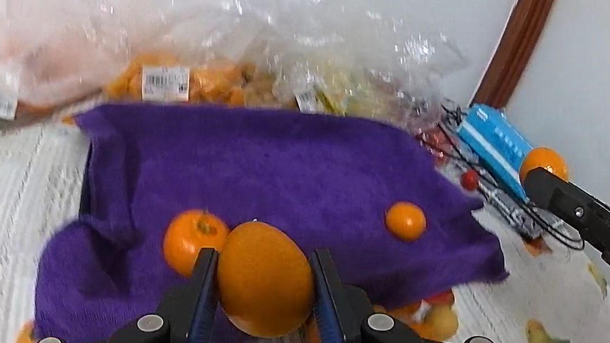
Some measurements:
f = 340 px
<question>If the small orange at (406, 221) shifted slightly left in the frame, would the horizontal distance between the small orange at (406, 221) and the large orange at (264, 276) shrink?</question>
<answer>yes</answer>
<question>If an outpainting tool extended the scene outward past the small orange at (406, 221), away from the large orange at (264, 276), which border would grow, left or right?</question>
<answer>right</answer>
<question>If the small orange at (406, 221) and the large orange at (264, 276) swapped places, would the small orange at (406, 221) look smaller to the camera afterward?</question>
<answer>no</answer>
